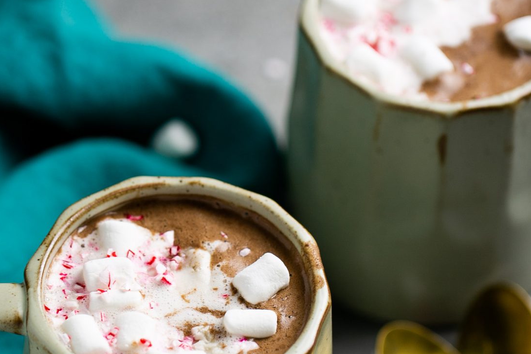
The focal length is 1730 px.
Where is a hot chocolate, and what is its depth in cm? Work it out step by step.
Pixel: (176, 294)
Edges: (44, 292), (309, 299)
Span in pixels = √((309 - 44)² + (299 - 292)²) = 265 px
True span ≈ 7.3 cm
Depth = focal length · true span / span in pixels = 1730 · 7.3 / 265 = 47.7 cm
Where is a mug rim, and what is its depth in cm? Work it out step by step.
Pixel: (173, 187)
Edges: (25, 280), (325, 280)
Span in pixels = 325 - 25 = 300 px
True span ≈ 8.2 cm
Depth = focal length · true span / span in pixels = 1730 · 8.2 / 300 = 47.3 cm
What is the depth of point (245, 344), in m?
0.465
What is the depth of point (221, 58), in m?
0.686
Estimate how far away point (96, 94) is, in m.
0.611
